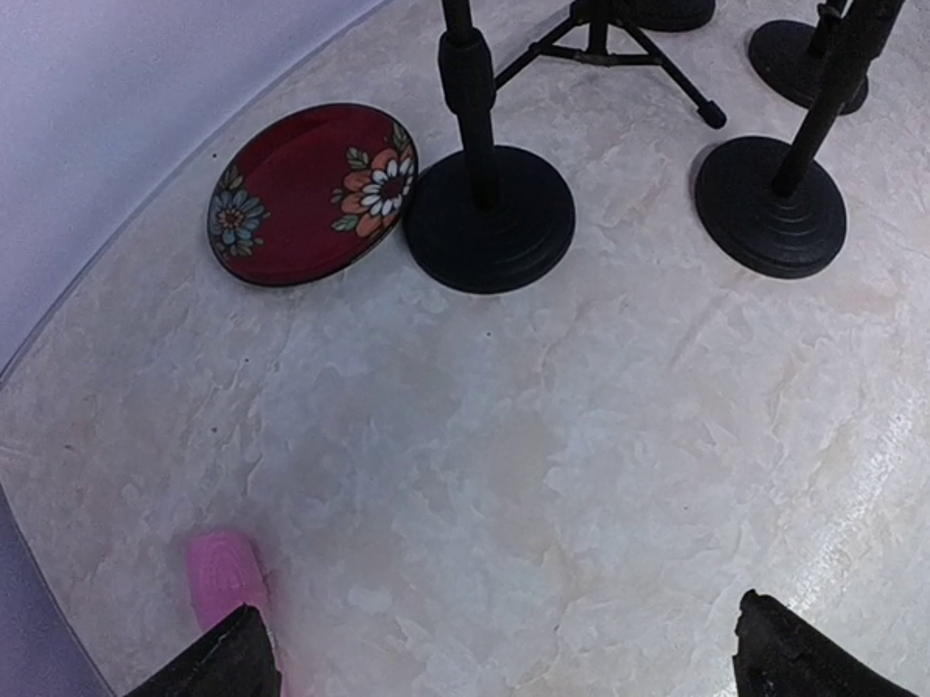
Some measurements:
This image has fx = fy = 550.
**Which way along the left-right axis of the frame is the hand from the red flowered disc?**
Right.

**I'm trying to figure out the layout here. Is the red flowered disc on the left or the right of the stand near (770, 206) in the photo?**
Left.

